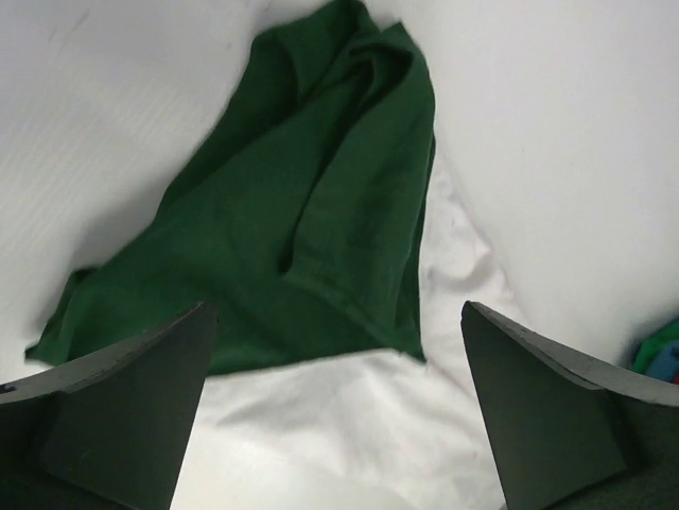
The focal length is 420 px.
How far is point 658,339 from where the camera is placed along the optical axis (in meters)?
0.513

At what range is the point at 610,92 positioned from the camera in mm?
313

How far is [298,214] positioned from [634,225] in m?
0.352

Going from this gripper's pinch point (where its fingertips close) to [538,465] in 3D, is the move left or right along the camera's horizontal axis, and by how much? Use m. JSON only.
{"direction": "right", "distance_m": 0.045}

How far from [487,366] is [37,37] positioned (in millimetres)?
223

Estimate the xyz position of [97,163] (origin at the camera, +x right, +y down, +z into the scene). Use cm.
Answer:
(-12.3, -4.9, 20.6)

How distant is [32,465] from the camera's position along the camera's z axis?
0.063 m

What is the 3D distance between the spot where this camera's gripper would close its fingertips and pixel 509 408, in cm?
6.5

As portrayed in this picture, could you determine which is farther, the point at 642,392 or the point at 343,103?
the point at 343,103

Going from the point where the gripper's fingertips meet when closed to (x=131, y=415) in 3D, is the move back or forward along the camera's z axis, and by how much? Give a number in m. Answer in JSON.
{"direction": "back", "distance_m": 0.059}

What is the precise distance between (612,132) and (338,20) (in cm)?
25.1

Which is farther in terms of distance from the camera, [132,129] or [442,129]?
[442,129]

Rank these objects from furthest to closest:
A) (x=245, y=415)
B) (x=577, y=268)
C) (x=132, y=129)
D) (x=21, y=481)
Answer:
1. (x=577, y=268)
2. (x=245, y=415)
3. (x=132, y=129)
4. (x=21, y=481)

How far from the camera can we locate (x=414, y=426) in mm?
413

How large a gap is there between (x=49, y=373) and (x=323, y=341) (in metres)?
0.217

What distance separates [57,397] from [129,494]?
36mm

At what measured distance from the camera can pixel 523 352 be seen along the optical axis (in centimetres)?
9.9

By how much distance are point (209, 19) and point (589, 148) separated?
0.295 m

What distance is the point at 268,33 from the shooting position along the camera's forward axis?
0.670ft

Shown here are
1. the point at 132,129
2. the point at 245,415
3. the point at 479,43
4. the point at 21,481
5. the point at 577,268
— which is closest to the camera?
the point at 21,481

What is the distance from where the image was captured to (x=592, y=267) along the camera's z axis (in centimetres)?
40.9

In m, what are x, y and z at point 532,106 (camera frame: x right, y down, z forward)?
(0.133, -0.109, 0.290)

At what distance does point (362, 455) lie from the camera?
40.5 centimetres

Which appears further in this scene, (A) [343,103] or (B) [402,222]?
(B) [402,222]

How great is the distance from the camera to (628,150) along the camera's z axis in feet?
1.151

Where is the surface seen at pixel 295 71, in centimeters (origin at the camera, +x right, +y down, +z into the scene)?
(-2.4, -9.7, 21.3)

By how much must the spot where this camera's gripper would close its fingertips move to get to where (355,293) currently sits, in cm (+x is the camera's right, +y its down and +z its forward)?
(1.1, 0.5, 13.5)
